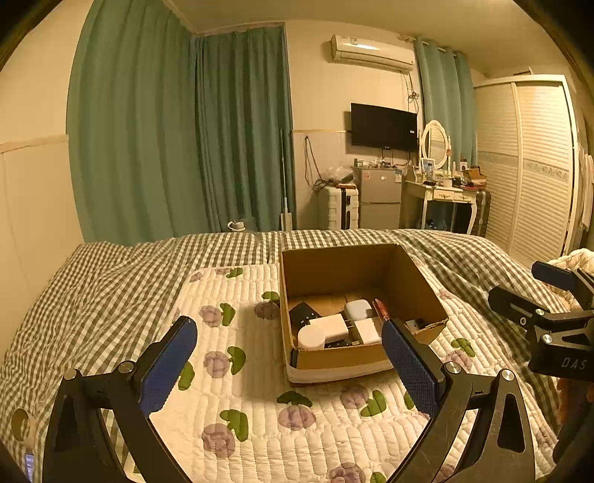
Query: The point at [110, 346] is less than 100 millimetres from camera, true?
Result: Nope
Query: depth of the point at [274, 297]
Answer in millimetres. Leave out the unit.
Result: 433
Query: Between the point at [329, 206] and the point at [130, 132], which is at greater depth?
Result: point at [329, 206]
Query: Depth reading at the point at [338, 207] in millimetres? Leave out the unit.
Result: 1817
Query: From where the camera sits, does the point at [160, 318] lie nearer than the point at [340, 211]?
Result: Yep
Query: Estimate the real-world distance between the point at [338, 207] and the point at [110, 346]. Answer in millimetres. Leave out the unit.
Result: 1790
